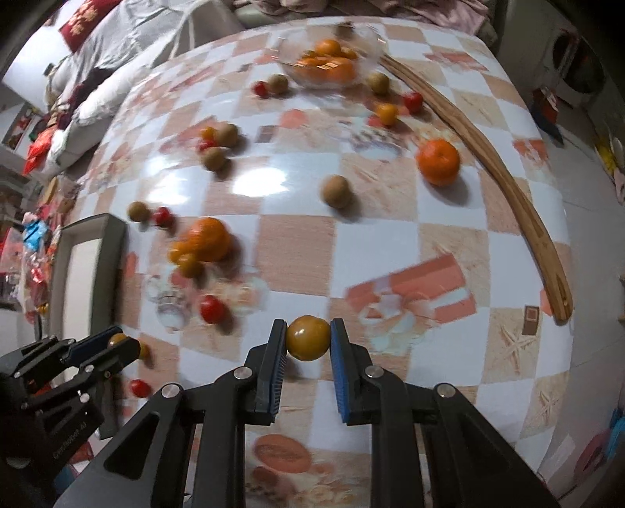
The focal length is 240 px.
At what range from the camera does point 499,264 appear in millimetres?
152

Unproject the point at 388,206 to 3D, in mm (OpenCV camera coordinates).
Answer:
(66, -49, 182)

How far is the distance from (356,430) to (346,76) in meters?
0.325

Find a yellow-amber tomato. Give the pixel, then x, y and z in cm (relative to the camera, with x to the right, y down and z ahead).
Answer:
(308, 338), at (0.1, 3.5, 11.2)

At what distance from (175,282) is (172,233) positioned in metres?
0.053

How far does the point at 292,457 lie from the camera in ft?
0.512

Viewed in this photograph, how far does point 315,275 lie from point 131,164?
334mm

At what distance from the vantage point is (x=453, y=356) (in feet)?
0.489

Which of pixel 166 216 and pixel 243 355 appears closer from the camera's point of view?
pixel 243 355

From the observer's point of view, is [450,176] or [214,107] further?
[214,107]

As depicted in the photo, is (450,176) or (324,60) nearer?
(450,176)

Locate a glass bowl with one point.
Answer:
(366, 43)

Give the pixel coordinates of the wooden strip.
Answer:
(507, 188)

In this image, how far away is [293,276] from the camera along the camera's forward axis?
187 millimetres

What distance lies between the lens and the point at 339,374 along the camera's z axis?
0.263 feet

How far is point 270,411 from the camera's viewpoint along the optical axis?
0.062 metres

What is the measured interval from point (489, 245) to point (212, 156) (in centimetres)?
26.6

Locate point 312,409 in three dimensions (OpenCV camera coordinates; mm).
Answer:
(4, 111, 163)

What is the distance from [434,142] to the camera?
0.153 metres

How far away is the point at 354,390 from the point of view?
0.068 meters
